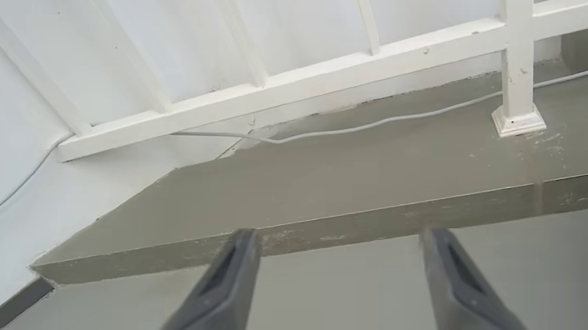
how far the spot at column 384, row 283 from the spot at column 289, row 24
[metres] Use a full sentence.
A straight line from the spot at column 384, row 283 to the spot at column 289, row 24 would be 0.568m long.

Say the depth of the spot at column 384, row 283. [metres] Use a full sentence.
Seen from the camera, the spot at column 384, row 283 lies at a depth of 0.610m.

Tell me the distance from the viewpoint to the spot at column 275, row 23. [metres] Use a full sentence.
The distance between the lens and the spot at column 275, row 23 is 0.890m.

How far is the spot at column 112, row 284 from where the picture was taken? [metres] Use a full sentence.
Seen from the camera, the spot at column 112, row 284 lies at a depth of 0.867m.

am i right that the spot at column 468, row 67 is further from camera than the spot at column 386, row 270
Yep

